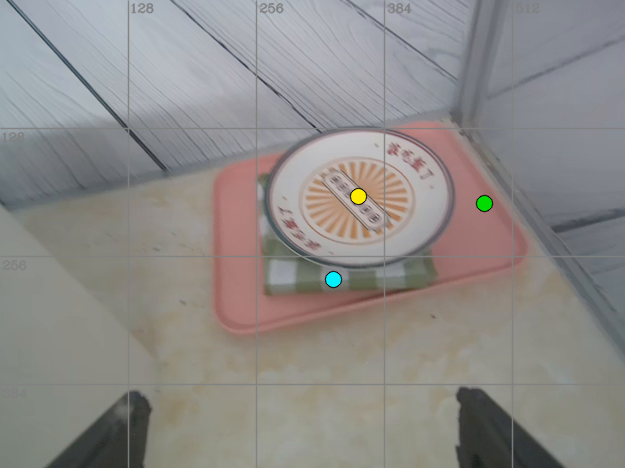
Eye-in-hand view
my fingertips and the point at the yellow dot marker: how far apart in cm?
29.4
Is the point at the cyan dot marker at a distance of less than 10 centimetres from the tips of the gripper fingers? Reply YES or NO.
NO
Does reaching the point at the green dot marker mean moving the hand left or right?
right
